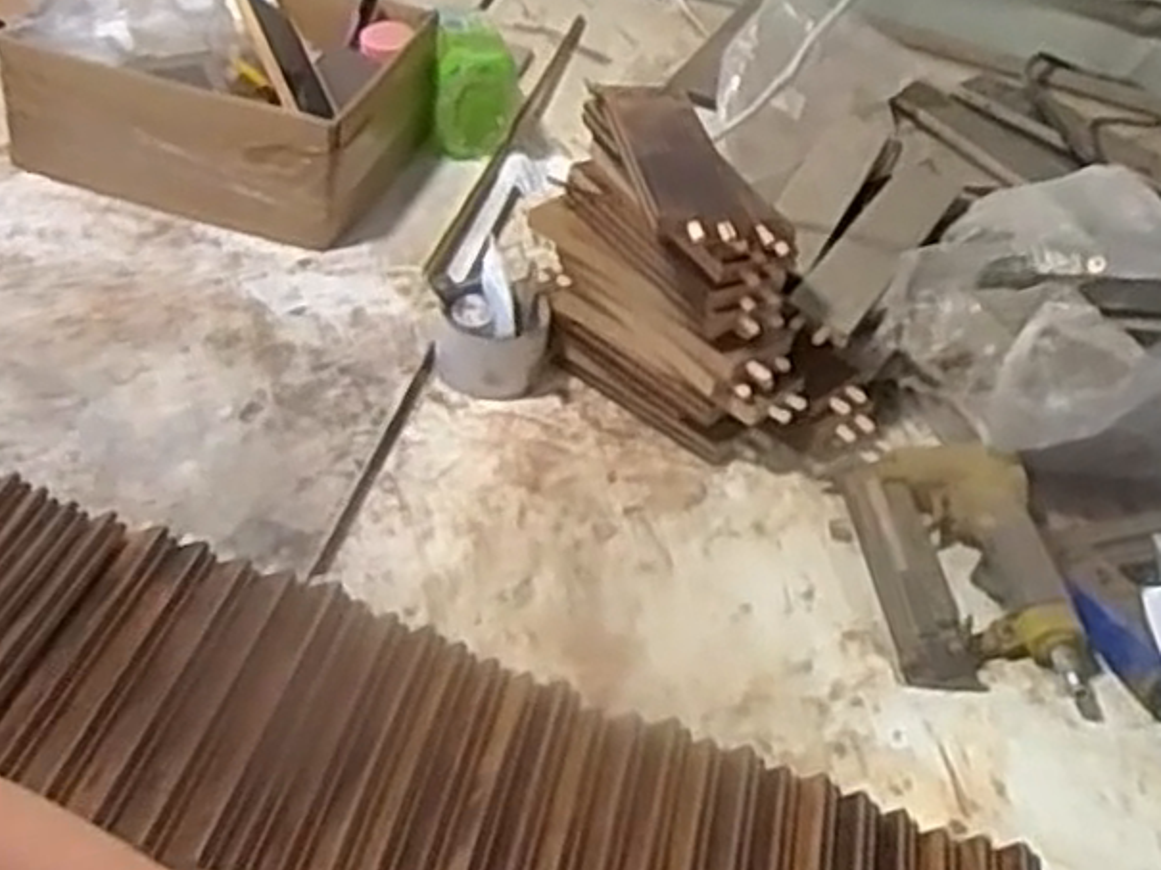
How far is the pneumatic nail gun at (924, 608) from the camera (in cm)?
86.4
